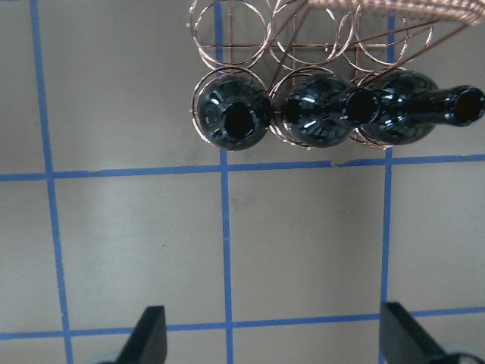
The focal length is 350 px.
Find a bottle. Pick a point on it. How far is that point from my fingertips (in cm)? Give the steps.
Where the fingertips would meet: at (269, 309), depth ≈ 16.0 cm
Bottle: at (414, 105), depth ≈ 30.2 cm
Forward = object depth − fingertip depth = 30.2 − 16.0 = 14.2 cm
Right of the fingertips ≈ 13.5 cm
Down from the fingertips ≈ -12.3 cm
Distance = √(forward² + right² + down²) = √(14.2² + 13.5² + (-12.3)²) = 23.1 cm
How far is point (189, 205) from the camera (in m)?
0.508
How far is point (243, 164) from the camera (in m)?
0.502
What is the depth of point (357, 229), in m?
0.523
